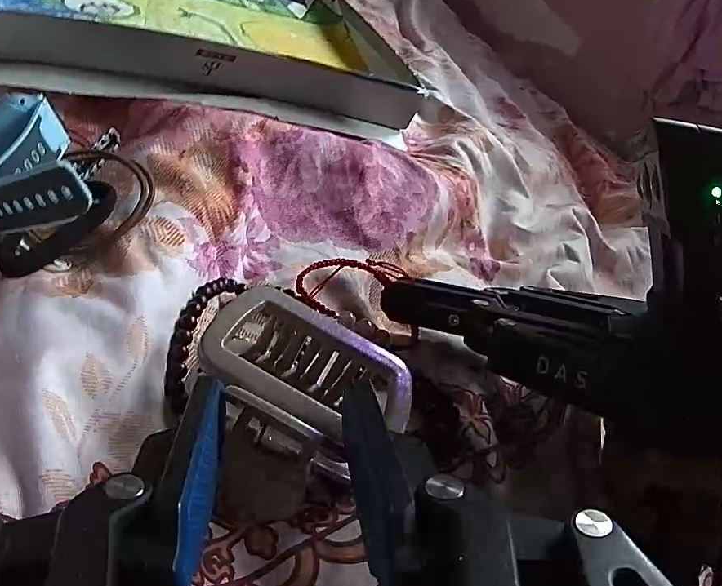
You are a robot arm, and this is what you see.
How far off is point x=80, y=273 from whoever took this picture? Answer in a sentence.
From where the picture was taken, point x=80, y=273 is about 147 millimetres away.
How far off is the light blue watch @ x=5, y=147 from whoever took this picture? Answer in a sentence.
From where the picture was taken, the light blue watch @ x=5, y=147 is about 154 millimetres away.
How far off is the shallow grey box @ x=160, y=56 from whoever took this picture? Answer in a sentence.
From where the picture was taken, the shallow grey box @ x=160, y=56 is about 242 millimetres away.
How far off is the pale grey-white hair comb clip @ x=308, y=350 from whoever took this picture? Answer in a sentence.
From where the picture was taken, the pale grey-white hair comb clip @ x=308, y=350 is about 147 millimetres away.
